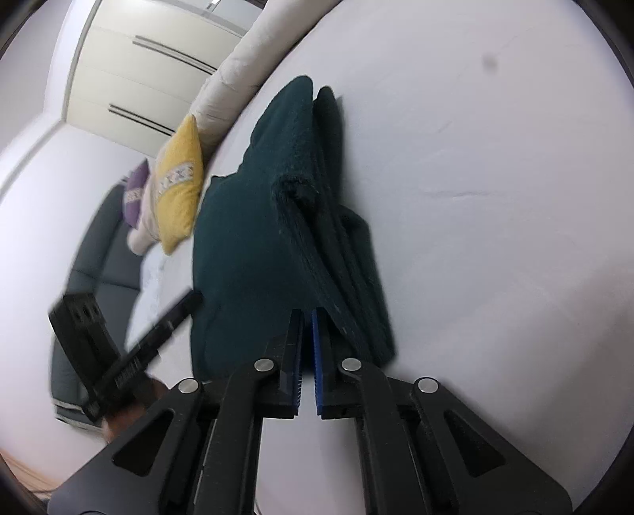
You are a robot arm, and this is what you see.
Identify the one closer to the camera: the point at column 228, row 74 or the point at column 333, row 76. I'd say the point at column 333, row 76.
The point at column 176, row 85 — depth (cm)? Looks like 160.0 cm.
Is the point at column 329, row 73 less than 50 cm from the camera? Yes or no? yes
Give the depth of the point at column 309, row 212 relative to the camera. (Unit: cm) The camera is 13.0 cm from the point at column 309, row 212.
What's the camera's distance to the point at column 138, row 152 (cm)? It's about 204.1 cm away.
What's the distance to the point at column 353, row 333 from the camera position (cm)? Maybe 9.8 cm.
